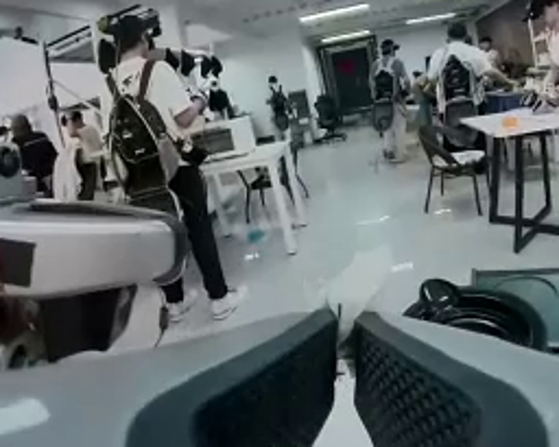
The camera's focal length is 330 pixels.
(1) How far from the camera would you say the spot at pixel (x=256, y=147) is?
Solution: ~2.553 m
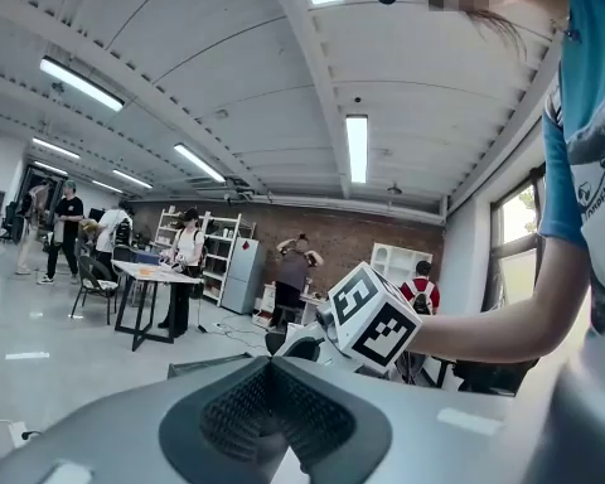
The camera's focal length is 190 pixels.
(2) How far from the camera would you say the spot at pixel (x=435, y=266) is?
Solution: ~3.131 m
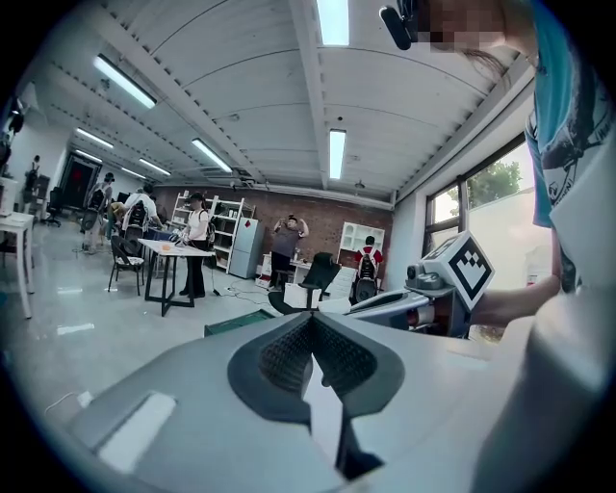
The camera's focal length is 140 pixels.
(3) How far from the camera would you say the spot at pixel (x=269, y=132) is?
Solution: ~2.113 m
